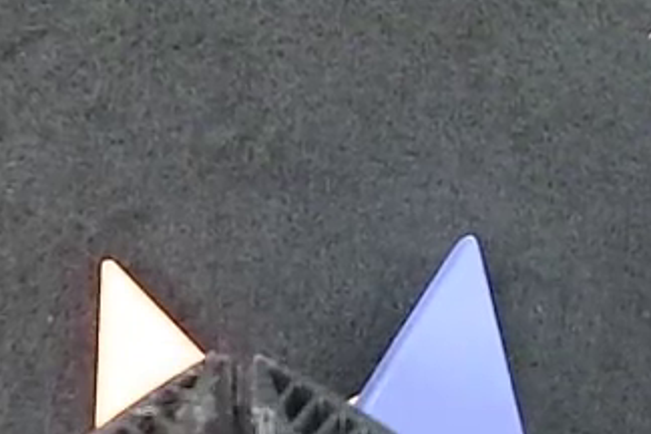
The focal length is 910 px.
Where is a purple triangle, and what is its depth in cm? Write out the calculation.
Position in the image: (441, 386)
Endpoints: (359, 398), (505, 363)
Span in the image = sqrt((505 - 359)**2 + (398 - 363)**2) = 150 px
Actual span ~ 2.8 cm
Depth = focal length * actual span / span in the image = 910 * 2.8 / 150 = 17.0 cm
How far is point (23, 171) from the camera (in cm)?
17.3
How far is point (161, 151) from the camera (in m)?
0.179
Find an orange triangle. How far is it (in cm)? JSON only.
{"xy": [145, 348], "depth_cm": 16.3}
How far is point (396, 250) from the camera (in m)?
0.183
